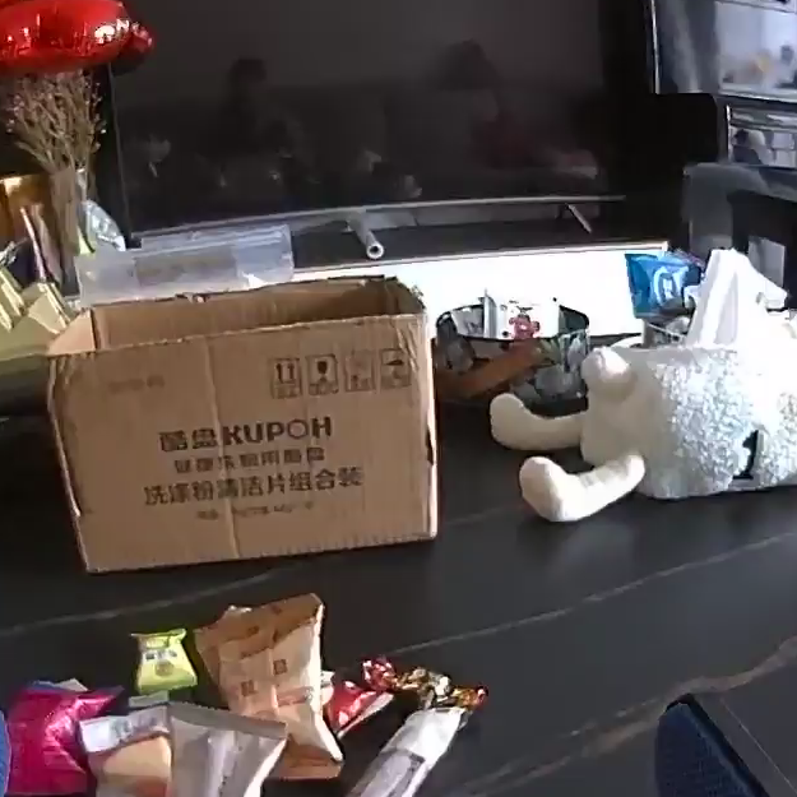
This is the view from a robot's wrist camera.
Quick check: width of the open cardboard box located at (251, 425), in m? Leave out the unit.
0.227

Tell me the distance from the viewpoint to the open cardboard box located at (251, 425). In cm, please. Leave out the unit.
45.9

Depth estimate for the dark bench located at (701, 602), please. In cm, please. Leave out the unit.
42.1

